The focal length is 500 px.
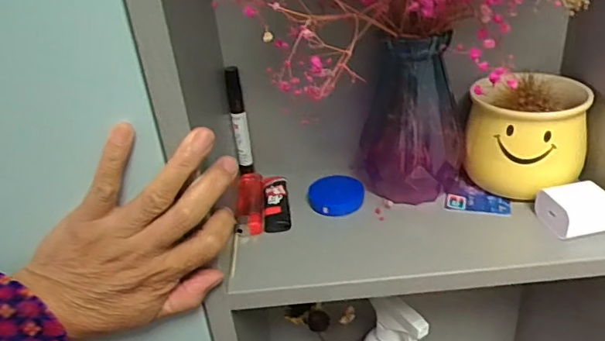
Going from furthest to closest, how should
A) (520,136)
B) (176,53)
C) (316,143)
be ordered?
(316,143) → (520,136) → (176,53)

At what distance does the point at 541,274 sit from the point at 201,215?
0.254m

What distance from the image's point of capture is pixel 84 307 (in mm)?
324

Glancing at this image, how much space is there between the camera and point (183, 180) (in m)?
0.303

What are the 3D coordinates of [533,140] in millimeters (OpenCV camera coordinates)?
(183, -24, 397)

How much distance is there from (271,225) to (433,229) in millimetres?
140

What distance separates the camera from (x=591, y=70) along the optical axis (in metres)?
0.425

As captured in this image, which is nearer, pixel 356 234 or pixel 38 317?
pixel 38 317

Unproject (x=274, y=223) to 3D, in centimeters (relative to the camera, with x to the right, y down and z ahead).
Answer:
(-2.4, 4.5, 42.9)

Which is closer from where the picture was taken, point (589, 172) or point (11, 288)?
point (11, 288)

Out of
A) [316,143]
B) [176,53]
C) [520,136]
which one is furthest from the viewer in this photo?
[316,143]

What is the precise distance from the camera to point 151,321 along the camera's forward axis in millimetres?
343

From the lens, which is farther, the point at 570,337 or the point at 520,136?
the point at 570,337

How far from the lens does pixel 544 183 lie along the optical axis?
1.347 ft

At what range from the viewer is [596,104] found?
41.7 centimetres

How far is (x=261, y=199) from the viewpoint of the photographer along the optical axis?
45.5 centimetres

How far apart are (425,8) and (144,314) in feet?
0.839

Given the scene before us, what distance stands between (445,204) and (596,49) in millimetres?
177

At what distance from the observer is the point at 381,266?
42.3 centimetres

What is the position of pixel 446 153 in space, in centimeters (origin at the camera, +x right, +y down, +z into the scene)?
(12.2, -1.4, 42.3)

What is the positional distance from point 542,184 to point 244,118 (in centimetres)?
26.5

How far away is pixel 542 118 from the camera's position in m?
0.398

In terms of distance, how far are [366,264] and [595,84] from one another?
24.2 centimetres
